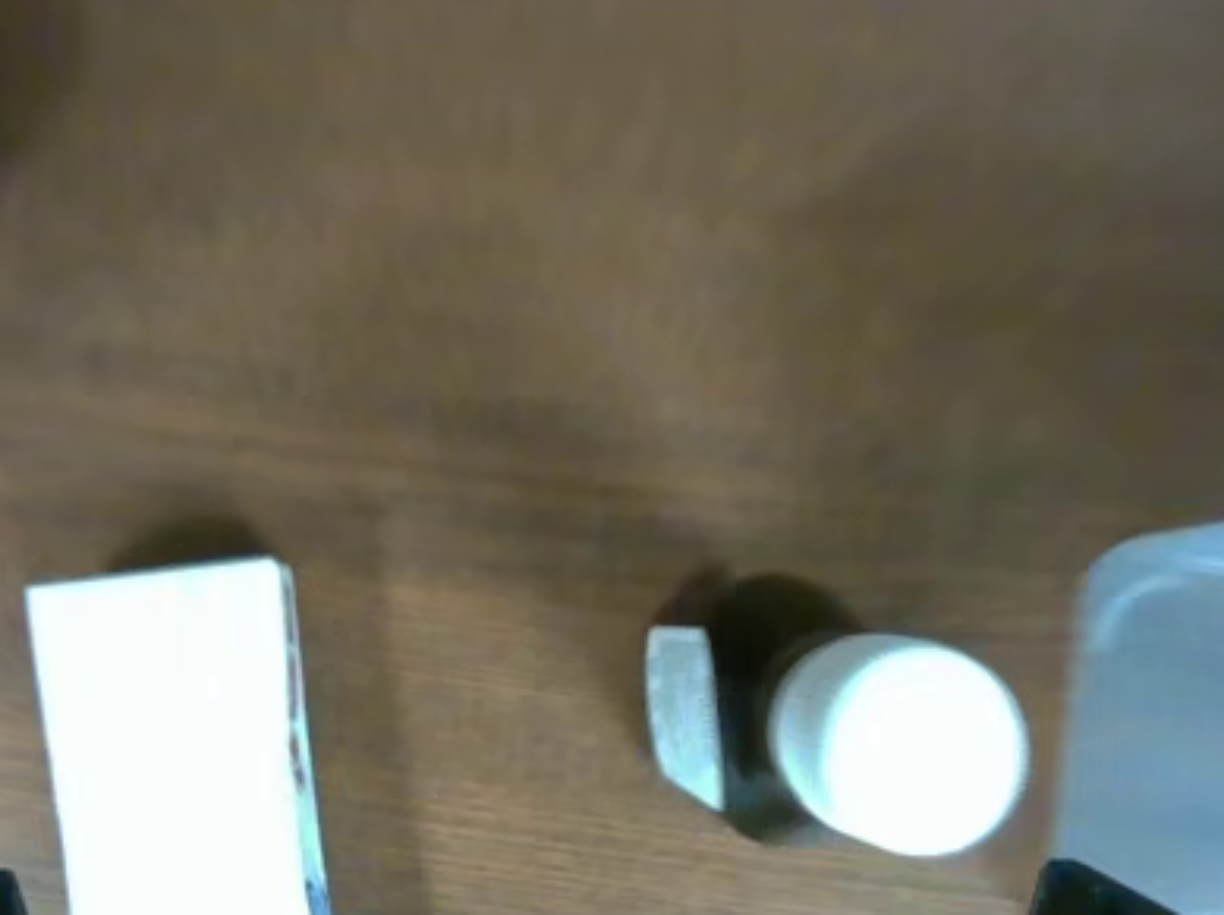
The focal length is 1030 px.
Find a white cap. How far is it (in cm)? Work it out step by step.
Pixel: (895, 721)
Edge pixels: (773, 713), (1023, 775)
Span in the image = √((1023 - 773)² + (775 - 713)²) = 258 px
Real span ≈ 3.5 cm
Depth = focal length × real span / span in the image = 1030 × 3.5 / 258 = 14.0 cm
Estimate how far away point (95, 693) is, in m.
0.207
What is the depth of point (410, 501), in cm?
24.8
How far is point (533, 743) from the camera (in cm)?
24.7
